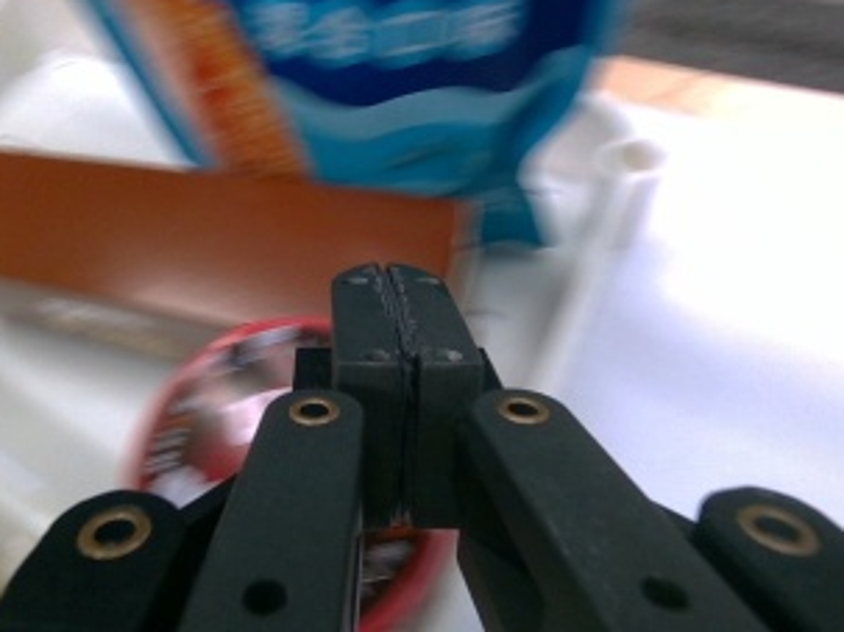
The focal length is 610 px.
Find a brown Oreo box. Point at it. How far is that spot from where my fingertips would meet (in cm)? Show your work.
Where the fingertips would meet: pixel (394, 332), depth ≈ 11.2 cm
Brown Oreo box: pixel (140, 254), depth ≈ 17.7 cm
Forward = object depth - fingertip depth = 17.7 - 11.2 = 6.5 cm
Right of the fingertips ≈ -6.9 cm
Down from the fingertips ≈ -1.9 cm
Total distance = √(forward² + right² + down²) = √(6.5² + (-6.9)² + (-1.9)²) = 9.7 cm
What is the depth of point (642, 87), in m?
0.262
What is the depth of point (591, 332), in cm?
19.4
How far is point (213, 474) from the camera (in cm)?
11.1
